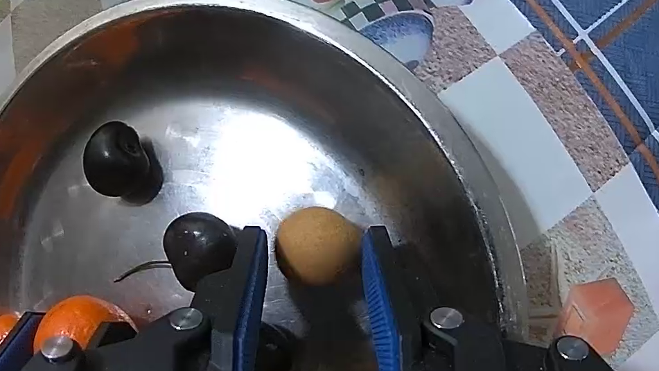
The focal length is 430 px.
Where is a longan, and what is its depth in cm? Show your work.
Pixel: (318, 245)
Endpoints: (275, 236), (356, 254)
Span in the image = √((356 − 275)² + (254 − 236)²) = 83 px
Physical span ≈ 2.3 cm
Depth = focal length × physical span / span in the image = 430 × 2.3 / 83 = 11.9 cm
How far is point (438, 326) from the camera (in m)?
0.076
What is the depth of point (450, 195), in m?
0.111
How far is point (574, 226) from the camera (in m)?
0.123
